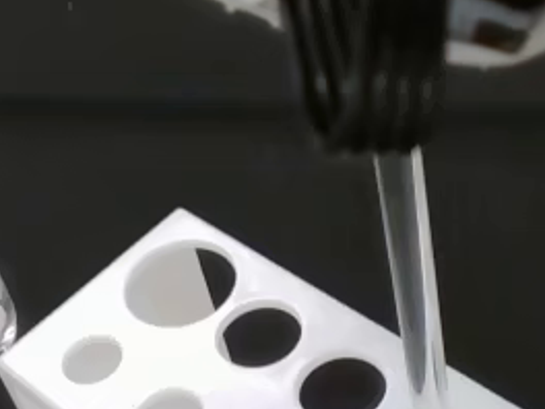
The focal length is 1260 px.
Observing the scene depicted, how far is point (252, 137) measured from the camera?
522 mm

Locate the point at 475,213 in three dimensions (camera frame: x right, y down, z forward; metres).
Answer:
(0.075, 0.003, 0.468)

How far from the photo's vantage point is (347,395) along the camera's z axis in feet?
1.054

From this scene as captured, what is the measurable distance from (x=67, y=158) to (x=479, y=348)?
202 mm

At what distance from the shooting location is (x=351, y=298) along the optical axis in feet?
1.473

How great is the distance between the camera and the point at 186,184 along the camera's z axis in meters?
0.508

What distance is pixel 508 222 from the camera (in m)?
0.463

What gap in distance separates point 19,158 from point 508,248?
0.214 metres

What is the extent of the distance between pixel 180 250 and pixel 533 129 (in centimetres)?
19.2

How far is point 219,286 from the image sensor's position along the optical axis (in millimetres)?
375

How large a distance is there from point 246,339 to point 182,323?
0.110 feet

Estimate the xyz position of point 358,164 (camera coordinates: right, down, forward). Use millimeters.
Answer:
(34, -16, 499)

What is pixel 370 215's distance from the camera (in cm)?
47.7

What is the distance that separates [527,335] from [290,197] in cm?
11.4

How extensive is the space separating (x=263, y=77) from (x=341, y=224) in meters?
0.101

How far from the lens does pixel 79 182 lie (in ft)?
1.707

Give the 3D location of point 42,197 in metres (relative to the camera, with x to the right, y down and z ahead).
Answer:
(-0.095, -0.003, 0.517)

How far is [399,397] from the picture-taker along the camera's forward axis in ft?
0.990
